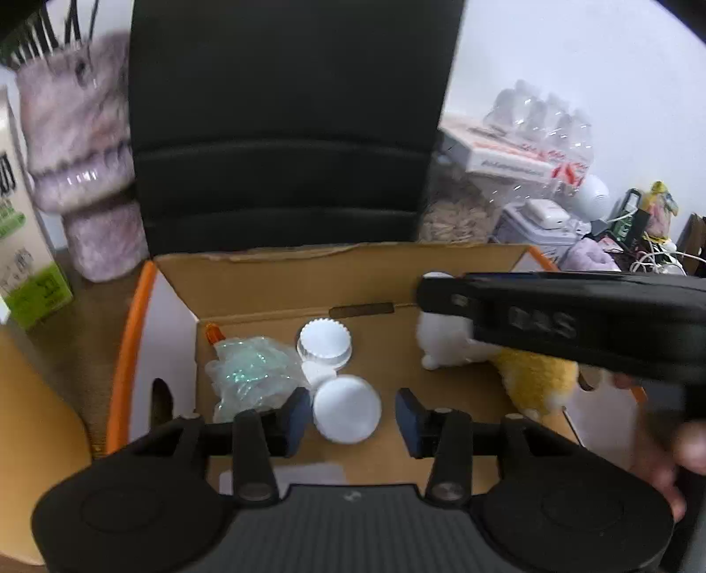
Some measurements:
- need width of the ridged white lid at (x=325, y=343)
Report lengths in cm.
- roughly 4.0 centimetres
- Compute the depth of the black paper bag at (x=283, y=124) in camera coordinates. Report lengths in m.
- roughly 0.215 metres
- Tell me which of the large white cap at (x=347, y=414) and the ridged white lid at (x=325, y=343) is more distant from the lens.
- the ridged white lid
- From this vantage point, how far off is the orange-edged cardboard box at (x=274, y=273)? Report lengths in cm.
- roughly 23.1 centimetres
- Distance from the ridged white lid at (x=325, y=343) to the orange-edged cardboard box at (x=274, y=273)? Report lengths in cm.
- roughly 6.3 centimetres
